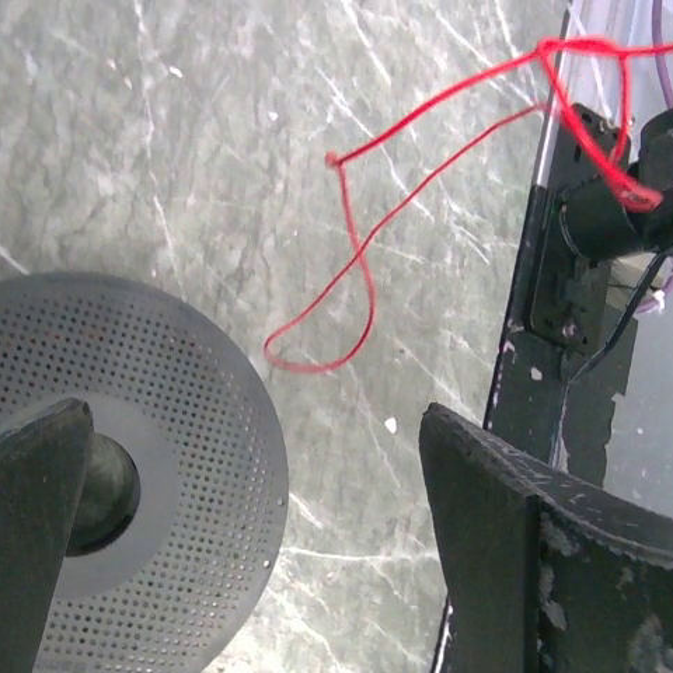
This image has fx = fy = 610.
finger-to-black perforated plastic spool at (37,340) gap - 6 inches.
